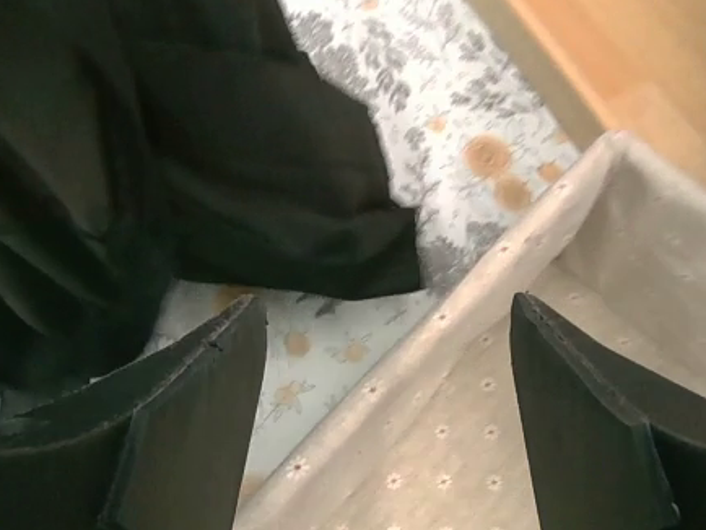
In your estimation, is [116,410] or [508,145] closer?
[116,410]

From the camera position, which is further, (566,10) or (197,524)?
(566,10)

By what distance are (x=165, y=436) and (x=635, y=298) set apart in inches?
16.14

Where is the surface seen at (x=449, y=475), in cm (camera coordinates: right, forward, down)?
(6.7, 44.4, 14.4)

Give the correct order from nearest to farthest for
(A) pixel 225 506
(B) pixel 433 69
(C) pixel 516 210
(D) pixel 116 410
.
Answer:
1. (D) pixel 116 410
2. (A) pixel 225 506
3. (C) pixel 516 210
4. (B) pixel 433 69

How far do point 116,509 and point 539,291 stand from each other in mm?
439

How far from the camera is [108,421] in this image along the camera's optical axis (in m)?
0.08

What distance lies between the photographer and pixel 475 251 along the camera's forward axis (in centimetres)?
50.7

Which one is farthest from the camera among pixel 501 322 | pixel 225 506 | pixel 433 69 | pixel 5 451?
pixel 433 69

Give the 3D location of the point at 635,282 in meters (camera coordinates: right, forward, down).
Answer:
(0.188, 0.416, 0.011)

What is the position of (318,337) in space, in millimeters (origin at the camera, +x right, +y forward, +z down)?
(-26, 492, 54)

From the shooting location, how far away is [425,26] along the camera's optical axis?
1.909 ft

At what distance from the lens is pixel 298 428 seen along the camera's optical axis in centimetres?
47.1

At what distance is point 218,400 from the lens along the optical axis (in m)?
0.11

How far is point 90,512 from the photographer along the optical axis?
0.07 m

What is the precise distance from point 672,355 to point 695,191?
0.585 feet

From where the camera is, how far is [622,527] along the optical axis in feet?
0.25

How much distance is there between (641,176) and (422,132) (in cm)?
24.4

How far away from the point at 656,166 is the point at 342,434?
8.33 inches

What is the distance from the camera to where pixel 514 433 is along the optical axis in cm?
45.1

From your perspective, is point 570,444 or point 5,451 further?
point 570,444

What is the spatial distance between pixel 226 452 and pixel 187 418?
0.03m

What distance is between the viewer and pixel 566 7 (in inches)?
22.62
